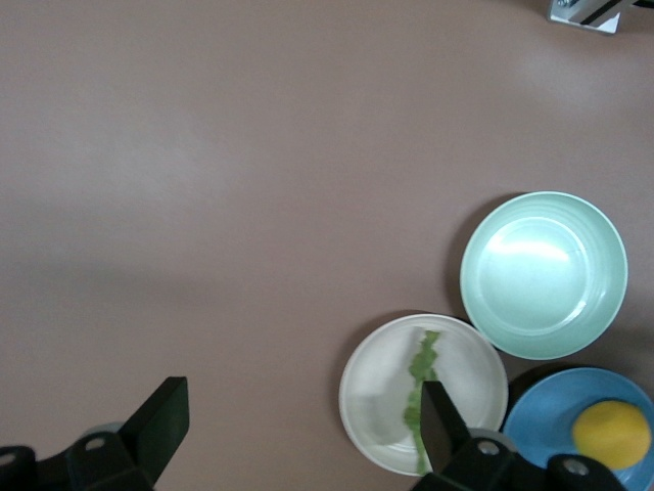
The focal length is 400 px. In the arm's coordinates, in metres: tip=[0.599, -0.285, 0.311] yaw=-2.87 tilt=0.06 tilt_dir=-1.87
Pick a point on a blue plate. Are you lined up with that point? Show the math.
Blue plate: at (542, 409)
Spot straight below the gripper: (314, 291)
Error right in the picture ≈ 0.274 m
Error up in the picture ≈ -0.148 m
Picture right, in the arm's axes = (cos(yaw), sin(yaw)) = (cos(-2.87), sin(-2.87)) = (-0.963, -0.268)
Picture up, in the arm's axes = (-sin(yaw), cos(yaw)) = (0.268, -0.963)
Move = error right × picture right + error up × picture up = 0.274 × (-0.963, -0.268) + (-0.148) × (0.268, -0.963) = (-0.304, 0.069) m
Target = tip + move = (0.599, -0.285) + (-0.304, 0.069) = (0.295, -0.216) m
Distance to move = √((-0.304)² + 0.069²) = 0.312 m
Lined up (within 0.02 m)? 0.312 ≥ 0.02, so no
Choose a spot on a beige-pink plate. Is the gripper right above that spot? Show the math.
Beige-pink plate: at (372, 400)
Spot straight below the gripper: (314, 291)
Error right in the picture ≈ 0.068 m
Error up in the picture ≈ -0.132 m
Picture right, in the arm's axes = (cos(yaw), sin(yaw)) = (cos(-2.87), sin(-2.87)) = (-0.963, -0.268)
Picture up, in the arm's axes = (-sin(yaw), cos(yaw)) = (0.268, -0.963)
Move = error right × picture right + error up × picture up = 0.068 × (-0.963, -0.268) + (-0.132) × (0.268, -0.963) = (-0.101, 0.109) m
Target = tip + move = (0.599, -0.285) + (-0.101, 0.109) = (0.498, -0.176) m
Distance to move = √((-0.101)² + 0.109²) = 0.149 m
Lined up (within 0.02 m)? 0.149 ≥ 0.02, so no
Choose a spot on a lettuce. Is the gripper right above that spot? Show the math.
Lettuce: at (419, 370)
Spot straight below the gripper: (314, 291)
Error right in the picture ≈ 0.126 m
Error up in the picture ≈ -0.097 m
Picture right, in the arm's axes = (cos(yaw), sin(yaw)) = (cos(-2.87), sin(-2.87)) = (-0.963, -0.268)
Picture up, in the arm's axes = (-sin(yaw), cos(yaw)) = (0.268, -0.963)
Move = error right × picture right + error up × picture up = 0.126 × (-0.963, -0.268) + (-0.097) × (0.268, -0.963) = (-0.147, 0.060) m
Target = tip + move = (0.599, -0.285) + (-0.147, 0.060) = (0.452, -0.225) m
Distance to move = √((-0.147)² + 0.060²) = 0.159 m
Lined up (within 0.02 m)? 0.159 ≥ 0.02, so no
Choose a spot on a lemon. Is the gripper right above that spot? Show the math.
Lemon: at (612, 433)
Spot straight below the gripper: (314, 291)
Error right in the picture ≈ 0.331 m
Error up in the picture ≈ -0.158 m
Picture right, in the arm's axes = (cos(yaw), sin(yaw)) = (cos(-2.87), sin(-2.87)) = (-0.963, -0.268)
Picture up, in the arm's axes = (-sin(yaw), cos(yaw)) = (0.268, -0.963)
Move = error right × picture right + error up × picture up = 0.331 × (-0.963, -0.268) + (-0.158) × (0.268, -0.963) = (-0.361, 0.063) m
Target = tip + move = (0.599, -0.285) + (-0.361, 0.063) = (0.238, -0.222) m
Distance to move = √((-0.361)² + 0.063²) = 0.366 m
Lined up (within 0.02 m)? 0.366 ≥ 0.02, so no
